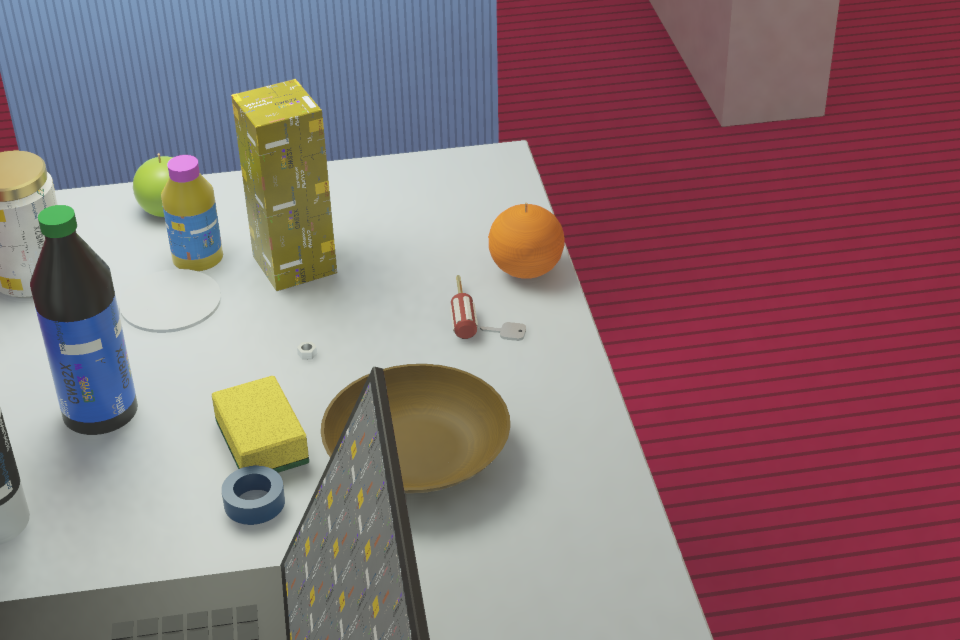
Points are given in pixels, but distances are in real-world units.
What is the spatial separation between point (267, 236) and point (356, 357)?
156mm

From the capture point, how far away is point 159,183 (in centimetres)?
162.1

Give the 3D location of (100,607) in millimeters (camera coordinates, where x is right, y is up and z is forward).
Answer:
(-296, -224, 1210)

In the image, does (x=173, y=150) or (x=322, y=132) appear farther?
(x=173, y=150)

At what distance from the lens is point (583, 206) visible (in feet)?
9.104

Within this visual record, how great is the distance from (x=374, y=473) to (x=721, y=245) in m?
1.685

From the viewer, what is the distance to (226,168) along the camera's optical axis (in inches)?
79.33

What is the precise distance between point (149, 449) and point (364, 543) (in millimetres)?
378

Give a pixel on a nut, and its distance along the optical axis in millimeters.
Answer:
[307, 350], 1476 millimeters

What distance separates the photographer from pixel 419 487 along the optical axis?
1280mm

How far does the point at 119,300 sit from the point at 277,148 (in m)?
0.237

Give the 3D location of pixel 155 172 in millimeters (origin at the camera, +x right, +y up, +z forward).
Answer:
(-339, 154, 1624)

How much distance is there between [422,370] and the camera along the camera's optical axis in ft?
4.609

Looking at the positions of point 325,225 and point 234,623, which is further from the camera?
point 325,225

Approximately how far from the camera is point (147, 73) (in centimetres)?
191.5

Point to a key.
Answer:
[509,331]

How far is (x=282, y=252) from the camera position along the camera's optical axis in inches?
60.14

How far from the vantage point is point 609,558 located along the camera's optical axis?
1.257 m

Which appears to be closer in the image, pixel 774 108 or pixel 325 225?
pixel 325 225
